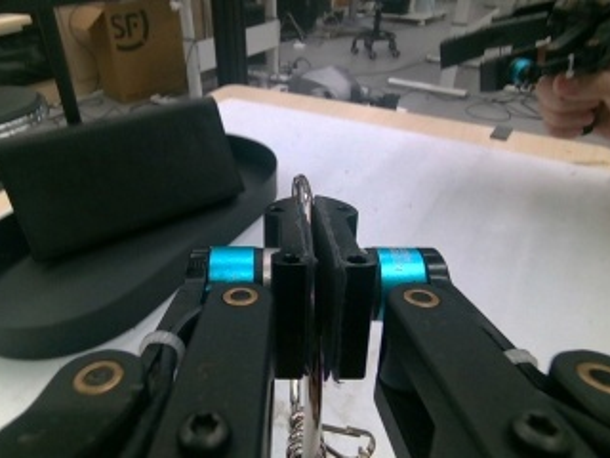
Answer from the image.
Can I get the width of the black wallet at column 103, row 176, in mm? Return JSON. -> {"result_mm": 92}
